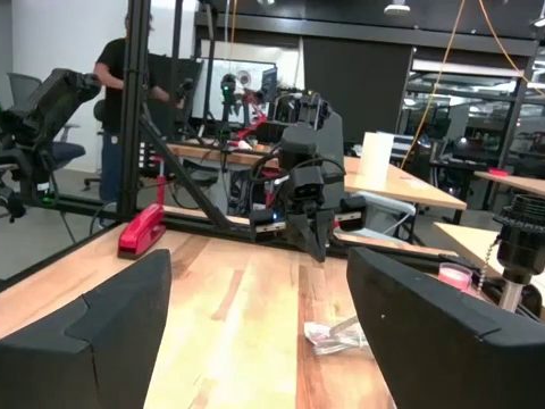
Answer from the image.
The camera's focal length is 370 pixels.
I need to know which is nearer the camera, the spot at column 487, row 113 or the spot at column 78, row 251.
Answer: the spot at column 78, row 251
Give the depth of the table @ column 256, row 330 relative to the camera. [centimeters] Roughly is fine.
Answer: approx. 47 cm
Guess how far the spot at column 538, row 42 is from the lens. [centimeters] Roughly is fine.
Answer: approx. 374 cm
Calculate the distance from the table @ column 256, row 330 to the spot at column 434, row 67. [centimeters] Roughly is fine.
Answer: approx. 394 cm
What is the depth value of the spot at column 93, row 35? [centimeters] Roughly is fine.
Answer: approx. 358 cm
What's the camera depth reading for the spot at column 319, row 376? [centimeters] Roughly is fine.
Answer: approx. 40 cm
